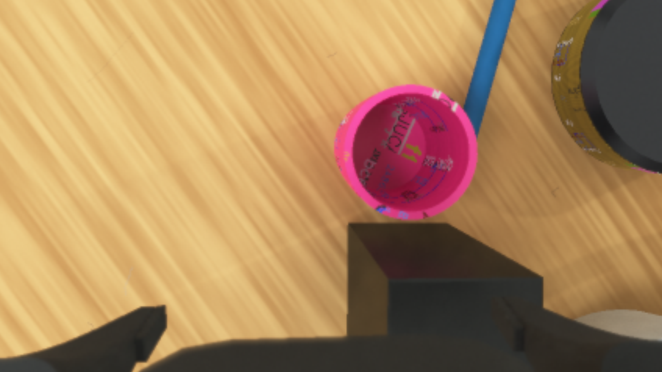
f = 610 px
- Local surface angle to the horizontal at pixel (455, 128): 89°
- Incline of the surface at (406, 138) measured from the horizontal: 0°
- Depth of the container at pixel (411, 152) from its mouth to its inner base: 0.058 meters
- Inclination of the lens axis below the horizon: 83°
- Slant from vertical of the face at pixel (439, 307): 90°
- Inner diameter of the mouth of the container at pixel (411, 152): 0.041 meters
